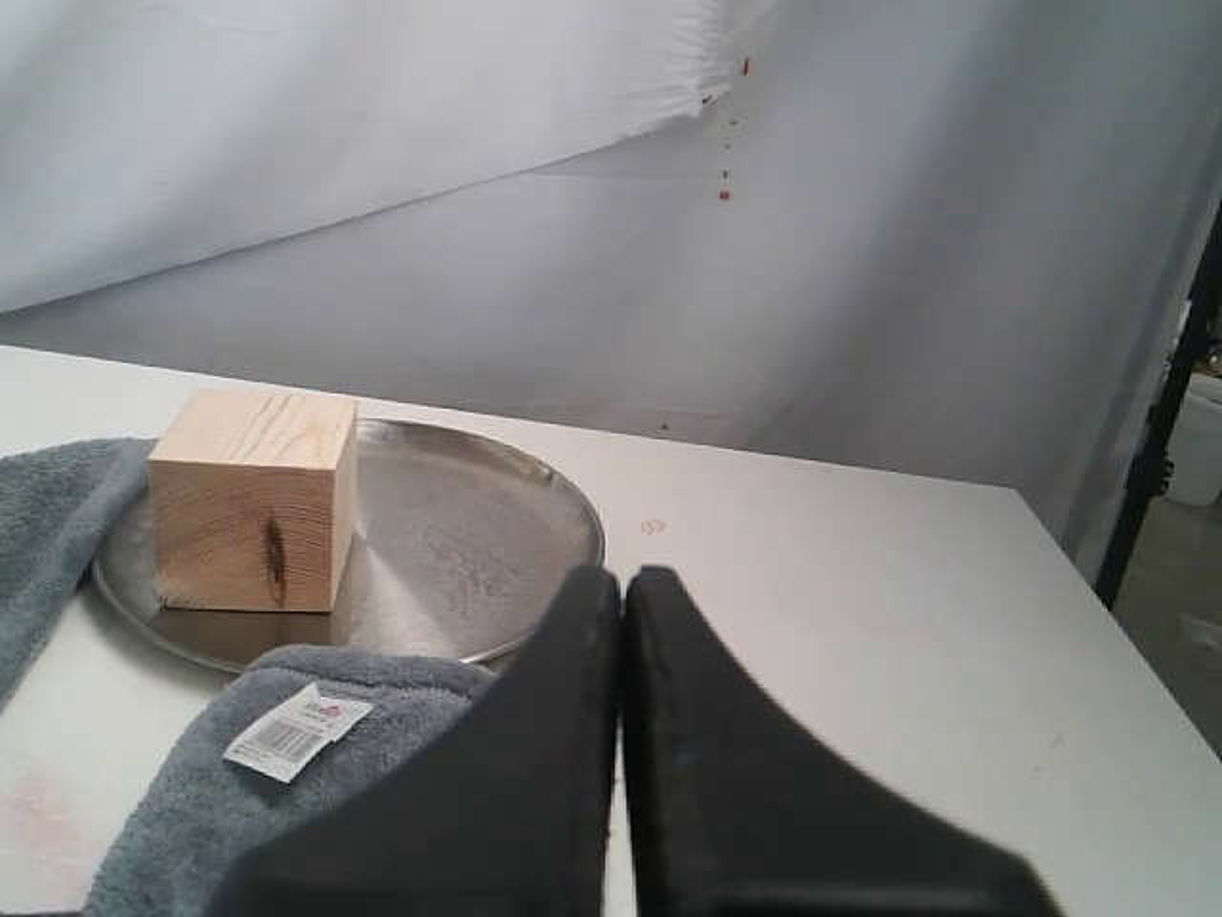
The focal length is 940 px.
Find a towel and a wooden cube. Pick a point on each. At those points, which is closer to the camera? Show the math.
Towel: pixel (205, 810), depth ≈ 29.1 cm
Wooden cube: pixel (252, 472), depth ≈ 43.2 cm
Compare the depths: 29.1 < 43.2
Closer: towel
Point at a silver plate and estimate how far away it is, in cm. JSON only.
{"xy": [472, 530], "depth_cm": 55.6}
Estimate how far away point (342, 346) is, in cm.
103.1
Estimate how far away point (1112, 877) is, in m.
0.391
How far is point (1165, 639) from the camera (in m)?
1.911
